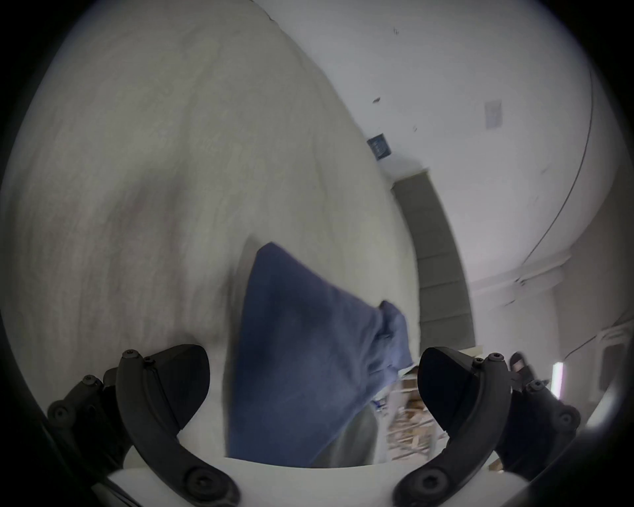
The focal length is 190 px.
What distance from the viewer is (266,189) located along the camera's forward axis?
5.55 inches

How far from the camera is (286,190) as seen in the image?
16.4cm

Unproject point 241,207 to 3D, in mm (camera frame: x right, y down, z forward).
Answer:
(-50, -31, 116)

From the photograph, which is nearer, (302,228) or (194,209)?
(194,209)

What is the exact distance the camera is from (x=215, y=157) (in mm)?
101

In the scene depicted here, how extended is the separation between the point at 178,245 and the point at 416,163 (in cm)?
148.4

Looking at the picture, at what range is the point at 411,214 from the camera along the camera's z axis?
1.036m

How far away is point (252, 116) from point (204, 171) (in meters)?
0.093

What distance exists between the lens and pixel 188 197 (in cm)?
8.4

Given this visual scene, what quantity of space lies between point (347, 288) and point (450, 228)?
0.963 m

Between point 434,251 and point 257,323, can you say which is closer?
point 257,323

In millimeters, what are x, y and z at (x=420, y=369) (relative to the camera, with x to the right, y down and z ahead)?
(53, 59, 75)

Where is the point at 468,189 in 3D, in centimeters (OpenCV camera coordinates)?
(136.2, -58.6, 127.2)

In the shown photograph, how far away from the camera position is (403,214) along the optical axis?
41.93 inches

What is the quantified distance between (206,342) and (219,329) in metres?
0.011

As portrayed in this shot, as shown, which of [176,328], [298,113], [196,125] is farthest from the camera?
[298,113]

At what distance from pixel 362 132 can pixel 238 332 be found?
121.6 cm

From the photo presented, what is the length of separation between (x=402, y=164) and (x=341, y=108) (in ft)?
2.441

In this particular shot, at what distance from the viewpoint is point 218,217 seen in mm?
100

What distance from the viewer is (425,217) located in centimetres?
97.6

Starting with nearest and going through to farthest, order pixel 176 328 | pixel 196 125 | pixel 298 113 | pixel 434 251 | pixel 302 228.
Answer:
pixel 176 328, pixel 196 125, pixel 302 228, pixel 298 113, pixel 434 251

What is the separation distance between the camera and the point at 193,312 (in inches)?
3.04

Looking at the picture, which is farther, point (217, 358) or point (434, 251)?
point (434, 251)
